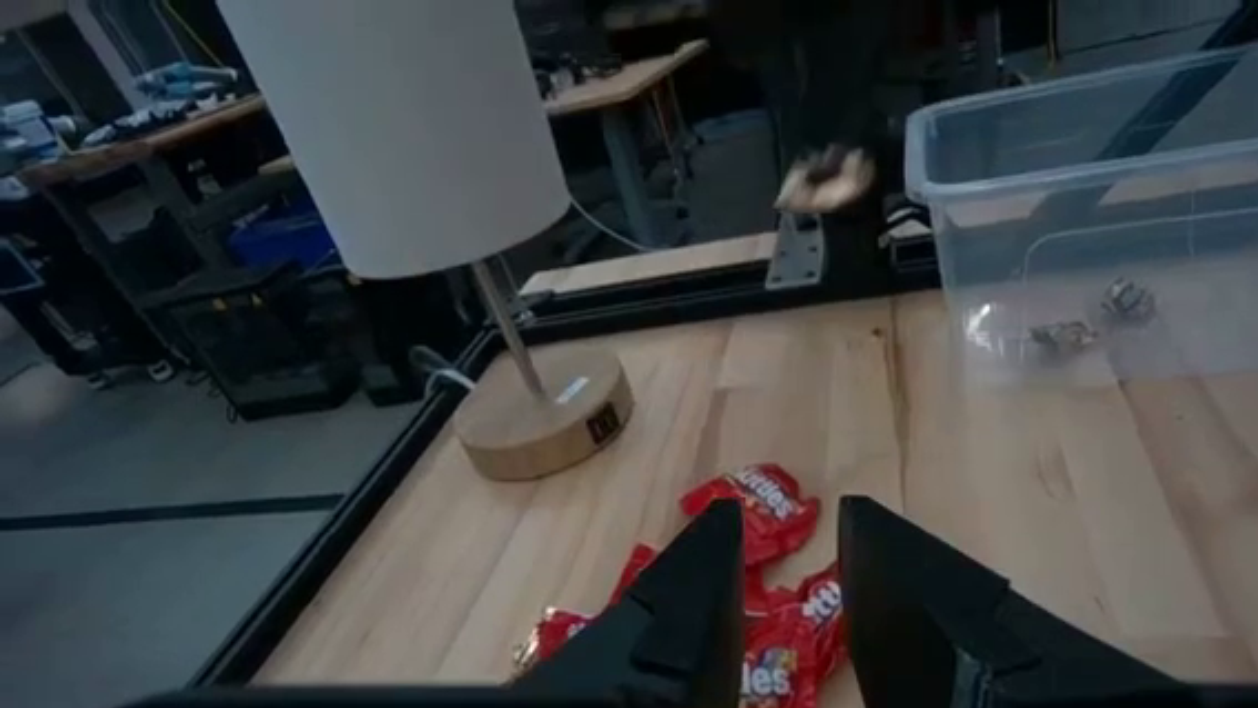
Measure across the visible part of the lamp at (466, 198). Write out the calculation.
Real size ≈ 14.7 cm
Endpoints: (345, 258), (556, 154)
Size in the image = √((556 − 345)² + (258 − 154)²) = 235 px
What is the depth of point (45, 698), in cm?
176.9
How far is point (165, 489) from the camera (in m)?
2.516
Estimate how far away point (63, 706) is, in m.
1.731
